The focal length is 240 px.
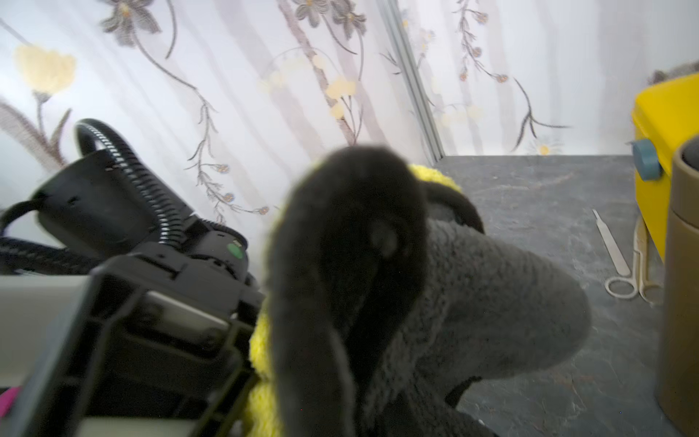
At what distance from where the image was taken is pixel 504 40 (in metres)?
0.533

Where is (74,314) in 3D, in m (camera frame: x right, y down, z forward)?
(-0.079, 0.027, 0.069)

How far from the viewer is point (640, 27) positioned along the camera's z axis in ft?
1.242

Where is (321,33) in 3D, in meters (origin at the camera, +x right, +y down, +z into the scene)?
(-0.084, -0.420, 0.620)

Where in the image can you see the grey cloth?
(473, 283)

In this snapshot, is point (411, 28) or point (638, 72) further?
point (411, 28)

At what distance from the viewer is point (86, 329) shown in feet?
0.231

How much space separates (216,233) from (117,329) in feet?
0.467

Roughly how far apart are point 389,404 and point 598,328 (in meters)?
0.331

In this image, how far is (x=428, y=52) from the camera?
0.690m

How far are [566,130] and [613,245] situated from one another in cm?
30.8

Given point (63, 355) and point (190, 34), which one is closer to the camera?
point (63, 355)

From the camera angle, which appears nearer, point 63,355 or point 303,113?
point 63,355

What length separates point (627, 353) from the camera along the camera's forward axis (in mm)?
241

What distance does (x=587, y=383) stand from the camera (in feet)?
0.782

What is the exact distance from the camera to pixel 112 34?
457mm

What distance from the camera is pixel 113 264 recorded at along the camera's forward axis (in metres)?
0.086

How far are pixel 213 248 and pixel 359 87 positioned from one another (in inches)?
24.33
